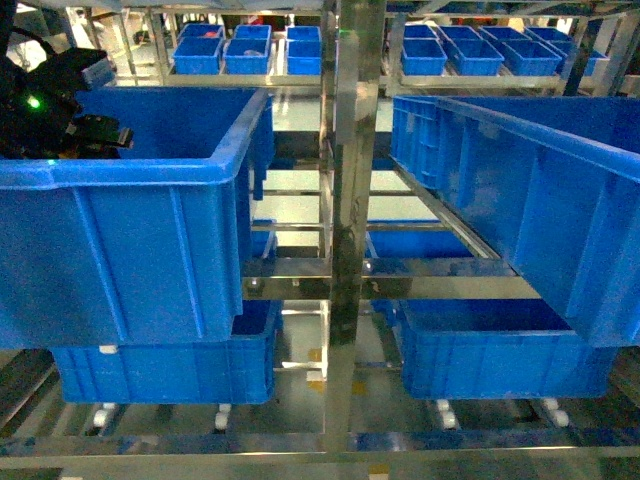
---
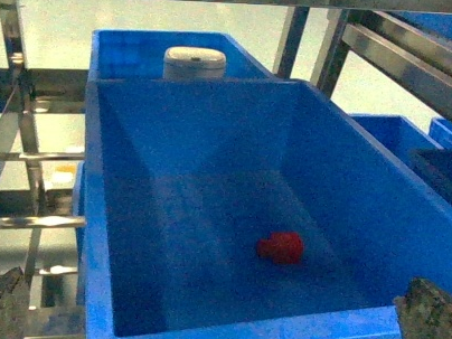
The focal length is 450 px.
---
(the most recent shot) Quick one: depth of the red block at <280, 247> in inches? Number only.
23.3
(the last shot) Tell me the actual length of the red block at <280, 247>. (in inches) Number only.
2.4
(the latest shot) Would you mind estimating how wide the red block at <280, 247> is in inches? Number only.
1.7
